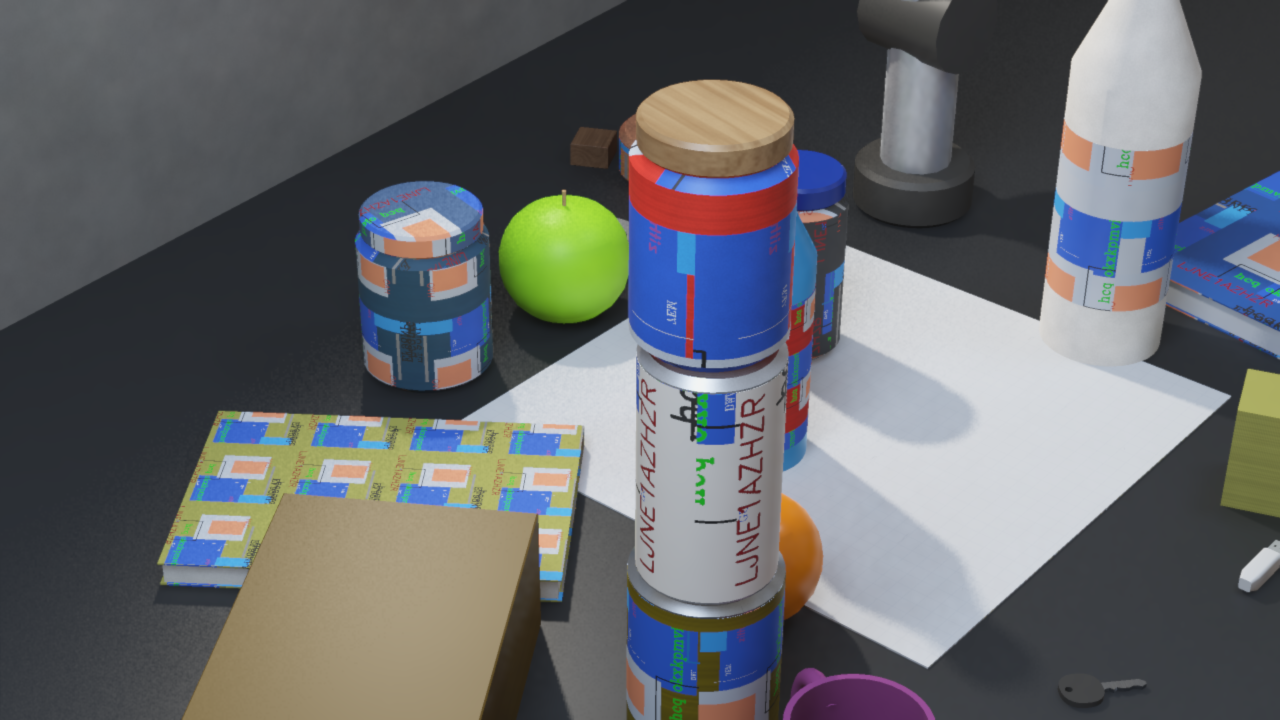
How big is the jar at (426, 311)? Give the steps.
True size ≈ 12.8 cm
Edges: (418, 181), (432, 392)
Apparent size = √((432 − 418)² + (392 − 181)²) = 211 px
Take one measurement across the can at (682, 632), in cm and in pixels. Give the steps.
True size ≈ 7.2 cm
Edges: (627, 632), (782, 634)
Apparent size = √((782 − 627)² + (634 − 632)²) = 155 px
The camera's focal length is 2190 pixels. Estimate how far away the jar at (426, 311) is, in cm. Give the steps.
Distance from the camera = focal length × true size / apparent size = 2190 × 12.8 / 211 = 132.9 cm
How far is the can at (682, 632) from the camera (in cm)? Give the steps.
Distance from the camera = focal length × true size / apparent size = 2190 × 7.2 / 155 = 101.7 cm
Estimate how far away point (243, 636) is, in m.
1.027
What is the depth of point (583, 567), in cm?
119.2
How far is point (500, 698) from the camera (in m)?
1.032
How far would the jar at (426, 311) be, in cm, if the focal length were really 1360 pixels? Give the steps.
Distance from the camera = focal length × true size / apparent size = 1360 × 12.8 / 211 = 82.5 cm
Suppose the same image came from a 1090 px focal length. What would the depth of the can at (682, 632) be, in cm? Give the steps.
Distance from the camera = focal length × true size / apparent size = 1090 × 7.2 / 155 = 50.6 cm
